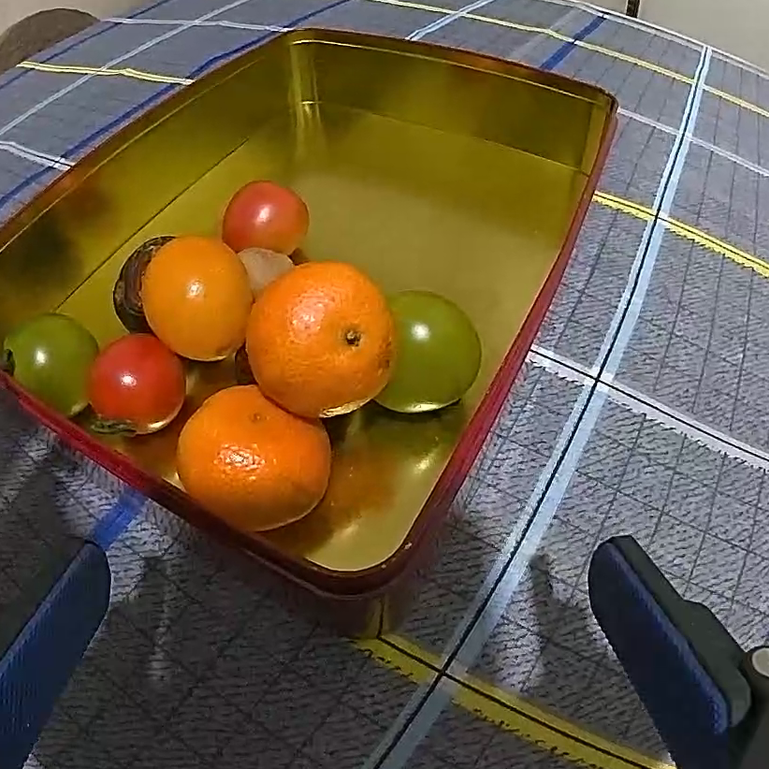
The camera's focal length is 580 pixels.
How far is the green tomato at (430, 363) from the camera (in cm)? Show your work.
Actual size ≈ 3.3 cm
Edge pixels: (424, 411), (439, 296)
Apparent size = √((439 - 424)² + (411 - 296)²) = 116 px
Distance from the camera = focal length · actual size / apparent size = 580 · 3.3 / 116 = 16.5 cm
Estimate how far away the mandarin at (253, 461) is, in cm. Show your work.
Actual size ≈ 4.0 cm
Edge pixels: (185, 423), (320, 499)
Apparent size = √((320 - 185)² + (499 - 423)²) = 155 px
Distance from the camera = focal length · actual size / apparent size = 580 · 4.0 / 155 = 15.0 cm
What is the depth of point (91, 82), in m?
0.368
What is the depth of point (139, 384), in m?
0.161
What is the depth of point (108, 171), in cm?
20.9
